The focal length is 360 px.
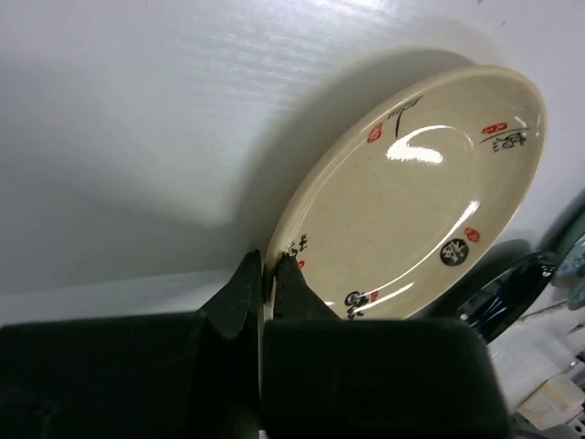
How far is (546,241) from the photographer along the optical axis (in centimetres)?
29.0

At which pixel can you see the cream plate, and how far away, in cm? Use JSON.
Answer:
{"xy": [411, 202], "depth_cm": 17.2}

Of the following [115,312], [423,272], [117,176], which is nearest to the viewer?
[117,176]

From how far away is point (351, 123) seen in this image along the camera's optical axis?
0.424 ft

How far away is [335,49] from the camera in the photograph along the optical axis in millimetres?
109

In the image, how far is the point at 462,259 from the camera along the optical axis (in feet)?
0.675

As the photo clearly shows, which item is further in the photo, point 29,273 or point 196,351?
point 29,273

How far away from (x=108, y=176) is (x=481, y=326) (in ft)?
0.999

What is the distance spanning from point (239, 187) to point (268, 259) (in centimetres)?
2.8

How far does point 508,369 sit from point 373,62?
56.6 cm

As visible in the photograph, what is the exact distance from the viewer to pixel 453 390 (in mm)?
31

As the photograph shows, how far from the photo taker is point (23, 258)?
0.105 metres

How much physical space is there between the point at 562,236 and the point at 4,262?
36.4 centimetres

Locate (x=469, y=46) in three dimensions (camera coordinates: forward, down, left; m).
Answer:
(0.132, -0.065, -0.064)

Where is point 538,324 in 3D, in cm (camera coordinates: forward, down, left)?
(44.3, 13.0, -30.4)

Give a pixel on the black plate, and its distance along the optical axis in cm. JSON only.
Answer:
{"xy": [512, 284], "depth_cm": 28.6}

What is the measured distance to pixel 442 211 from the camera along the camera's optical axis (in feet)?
0.621

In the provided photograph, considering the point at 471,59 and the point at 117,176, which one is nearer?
the point at 117,176

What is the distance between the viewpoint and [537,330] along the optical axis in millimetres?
458
